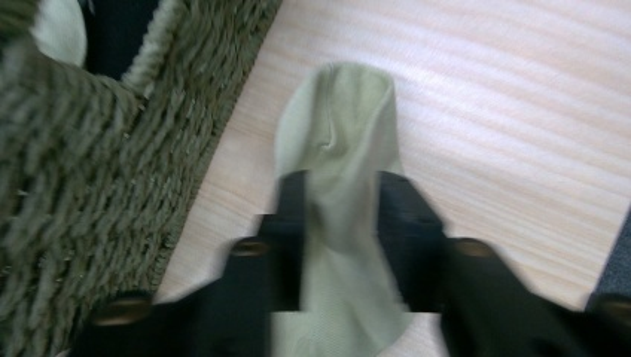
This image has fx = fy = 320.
Does the basket wall at pixel (90, 171) sit beyond the 4.7 centimetres mark from the camera? True or false?
Answer: True.
In this picture, how far from the camera is the sock at pixel (338, 127) in cm? Reply in plain English.
Answer: Measured from the camera, the sock at pixel (338, 127) is 13.7 centimetres away.
how far past point (415, 293) is point (539, 140), depth-wise
[cm] Reply in plain English.
Answer: The depth of point (539, 140) exceeds that of point (415, 293) by 6.2 centimetres.
Depth reading at point (540, 159) in cm? Reply in plain English.
Answer: In camera coordinates, point (540, 159) has a depth of 13.9 centimetres.
